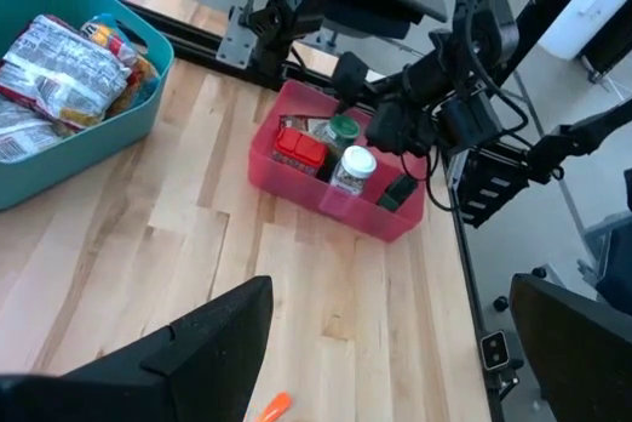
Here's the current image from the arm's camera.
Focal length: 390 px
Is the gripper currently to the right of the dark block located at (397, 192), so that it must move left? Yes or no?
no

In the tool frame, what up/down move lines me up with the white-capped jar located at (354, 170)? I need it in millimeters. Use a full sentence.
For the arm to point straight at the white-capped jar located at (354, 170), its up/down shift in gripper coordinates is 53 mm down.

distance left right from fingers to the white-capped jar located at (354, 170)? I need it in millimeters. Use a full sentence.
Centering the tool tip on the white-capped jar located at (354, 170) calls for a sideways translation of 15 mm left.

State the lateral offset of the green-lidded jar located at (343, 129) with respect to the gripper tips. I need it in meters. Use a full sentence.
Taken left-right from the claw, the green-lidded jar located at (343, 129) is located 0.030 m left.

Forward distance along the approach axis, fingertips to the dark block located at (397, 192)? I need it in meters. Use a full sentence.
The fingertips would draw level with the dark block located at (397, 192) after a forward move of 0.423 m.

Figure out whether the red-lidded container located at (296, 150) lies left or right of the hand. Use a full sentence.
To reach the red-lidded container located at (296, 150), the hand has to go left.

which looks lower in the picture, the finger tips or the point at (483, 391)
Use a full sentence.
The point at (483, 391) is lower in the picture.

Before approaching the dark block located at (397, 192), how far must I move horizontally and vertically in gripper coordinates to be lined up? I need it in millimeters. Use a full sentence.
The sideways and vertical offset from the gripper's axis to the dark block located at (397, 192) is 44 mm right and 90 mm down.

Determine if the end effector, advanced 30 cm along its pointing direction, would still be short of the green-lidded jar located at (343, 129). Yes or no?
yes

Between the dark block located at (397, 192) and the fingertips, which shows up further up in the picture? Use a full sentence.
In the picture, the dark block located at (397, 192) appears further up.

